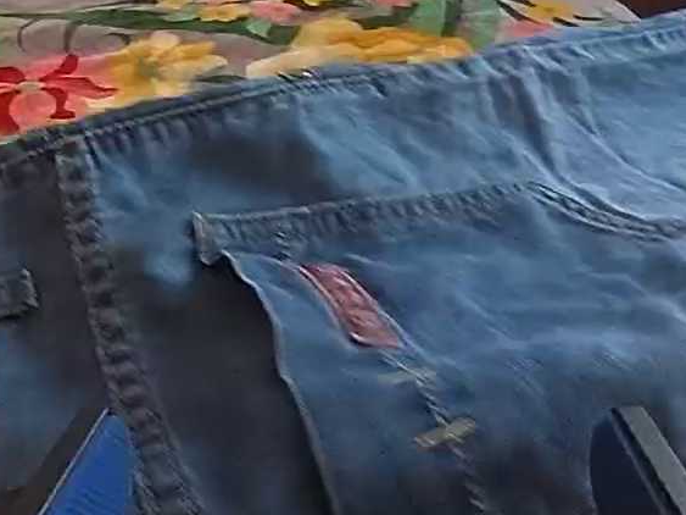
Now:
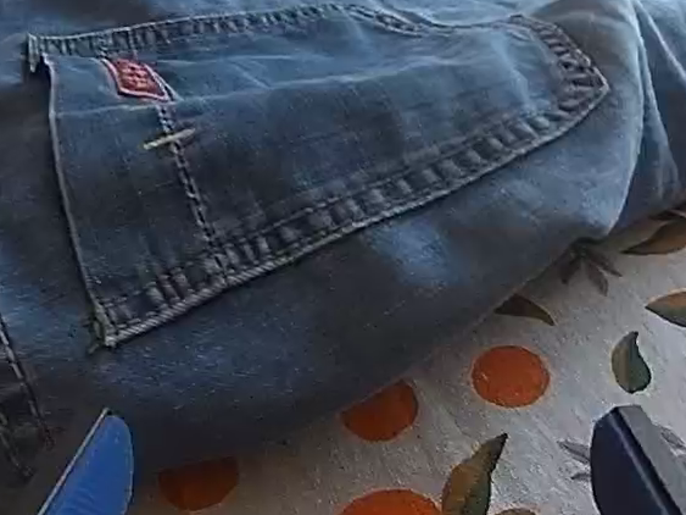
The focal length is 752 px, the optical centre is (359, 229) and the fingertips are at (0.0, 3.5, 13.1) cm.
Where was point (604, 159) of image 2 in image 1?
out of view
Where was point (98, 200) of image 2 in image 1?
[373, 512]
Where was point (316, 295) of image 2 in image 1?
out of view
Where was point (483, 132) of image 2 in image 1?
out of view
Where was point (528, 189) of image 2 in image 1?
out of view
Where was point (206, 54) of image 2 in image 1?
[396, 248]
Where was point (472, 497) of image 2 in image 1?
out of view
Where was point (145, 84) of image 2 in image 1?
[372, 323]
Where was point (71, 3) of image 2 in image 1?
[233, 167]
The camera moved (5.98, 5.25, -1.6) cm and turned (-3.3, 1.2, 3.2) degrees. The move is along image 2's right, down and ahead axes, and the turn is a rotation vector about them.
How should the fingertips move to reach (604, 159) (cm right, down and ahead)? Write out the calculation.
Match in image 1: out of view, so can't triangulate
Estimated depth ≈ 18.0 cm
Right of the camera ≈ 6.1 cm
Down from the camera ≈ -1.8 cm
Offset = (right, down, depth) - fingertips = (6.1, -1.8, 18.0) - (0.0, 3.5, 13.1) = (6.1, -5.3, 4.9) cm
Between the fingers? no
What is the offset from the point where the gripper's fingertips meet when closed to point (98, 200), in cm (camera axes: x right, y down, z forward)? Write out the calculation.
Match in image 1: (373, 512)
Lens distortion: noticeable, but triangulation still works here
Corrected for the turn = (373, 512) rotated by (3.3, -1.2, -3.2) degrees = (371, 463)
Shift in x = 371 - 98 = 273 px
Pixels from centre = 371 - 359 = 12 px
Depth = (focal length * move right - pixels from centre * move ahead) / shift = (752 * 5.98 - 12 * (-1.6)) / 273 = (4496.96 - (-19.2)) / 273 = 4516.16 / 273 = 16.5 cm
Right of the camera ≈ -6.0 cm
Down from the camera ≈ -0.7 cm
Offset = (right, down, depth) - fingertips = (-6.0, -0.7, 16.5) - (0.0, 3.5, 13.1) = (-6.0, -4.2, 3.4) cm
Between the fingers? no
